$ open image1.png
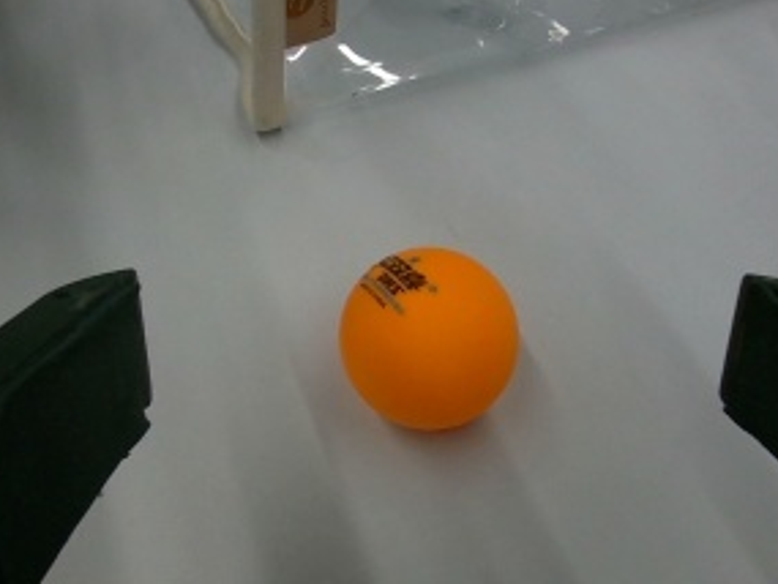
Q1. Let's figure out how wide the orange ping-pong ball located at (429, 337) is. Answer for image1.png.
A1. 38 millimetres

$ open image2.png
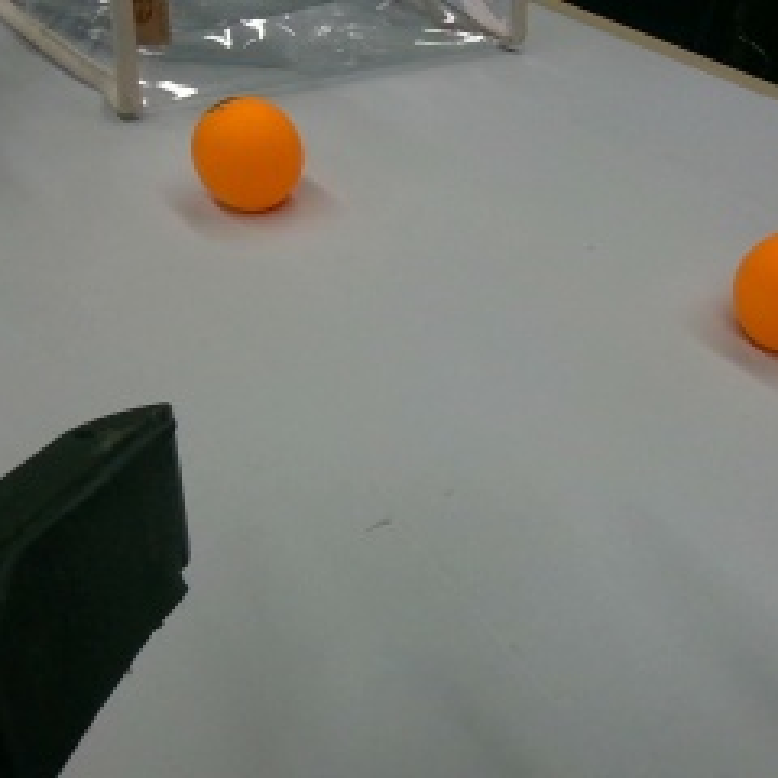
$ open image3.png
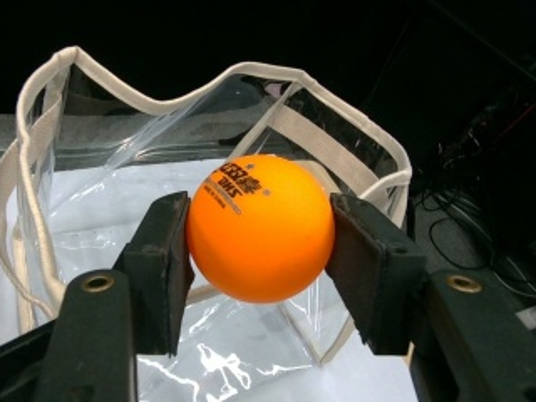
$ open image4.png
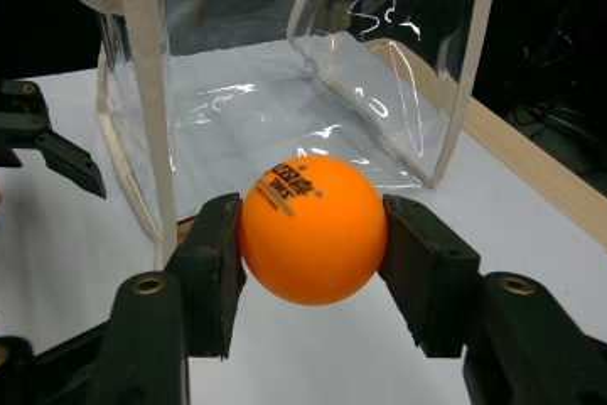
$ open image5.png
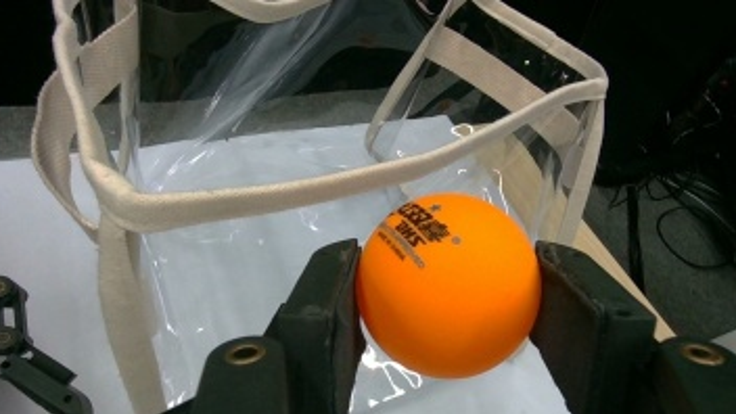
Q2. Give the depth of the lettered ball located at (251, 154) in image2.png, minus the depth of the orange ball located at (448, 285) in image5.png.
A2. 178 millimetres

